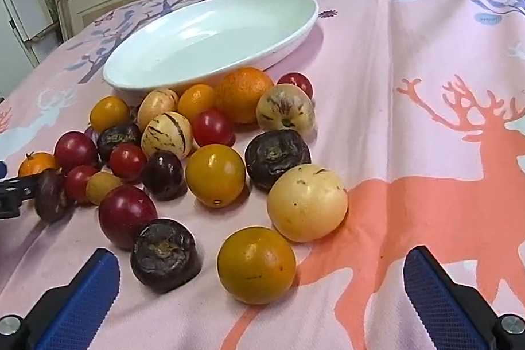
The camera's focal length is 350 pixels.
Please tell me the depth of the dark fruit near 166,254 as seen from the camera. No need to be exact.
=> 7 inches
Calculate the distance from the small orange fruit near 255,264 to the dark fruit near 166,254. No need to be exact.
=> 2 inches
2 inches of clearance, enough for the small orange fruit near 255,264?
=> yes
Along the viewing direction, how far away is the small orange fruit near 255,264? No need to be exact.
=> 6 inches
